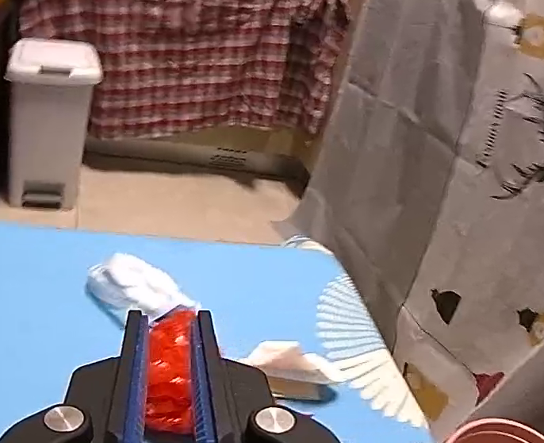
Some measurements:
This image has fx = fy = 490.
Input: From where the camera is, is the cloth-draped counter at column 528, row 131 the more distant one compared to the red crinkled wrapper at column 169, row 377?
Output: Yes.
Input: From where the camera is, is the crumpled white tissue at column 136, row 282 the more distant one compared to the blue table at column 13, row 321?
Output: Yes.
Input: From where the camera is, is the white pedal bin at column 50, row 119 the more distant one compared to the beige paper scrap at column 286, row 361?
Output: Yes.
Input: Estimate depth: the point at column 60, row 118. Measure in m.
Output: Approx. 0.916 m.
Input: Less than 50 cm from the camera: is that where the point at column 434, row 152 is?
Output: No.
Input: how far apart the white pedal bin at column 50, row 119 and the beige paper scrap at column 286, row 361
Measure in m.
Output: Approx. 0.762 m.
